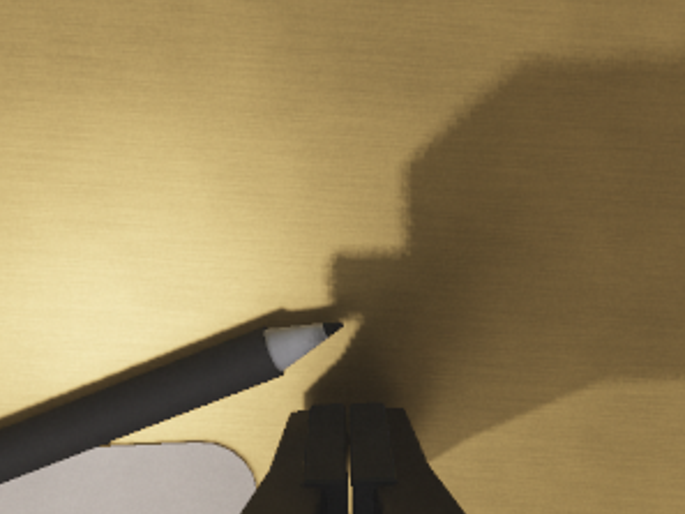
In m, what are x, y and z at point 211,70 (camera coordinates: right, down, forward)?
(-0.026, -0.038, 0.143)

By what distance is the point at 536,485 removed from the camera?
16.0cm

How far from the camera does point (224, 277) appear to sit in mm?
151

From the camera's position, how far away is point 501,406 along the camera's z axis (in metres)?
0.156

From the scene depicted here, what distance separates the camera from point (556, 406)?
0.156 meters

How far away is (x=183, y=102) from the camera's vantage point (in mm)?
144

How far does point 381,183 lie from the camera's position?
14.7cm

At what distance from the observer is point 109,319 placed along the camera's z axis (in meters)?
0.154

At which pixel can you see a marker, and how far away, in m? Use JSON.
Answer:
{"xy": [31, 446], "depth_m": 0.146}

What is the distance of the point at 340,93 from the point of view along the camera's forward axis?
14.4 centimetres
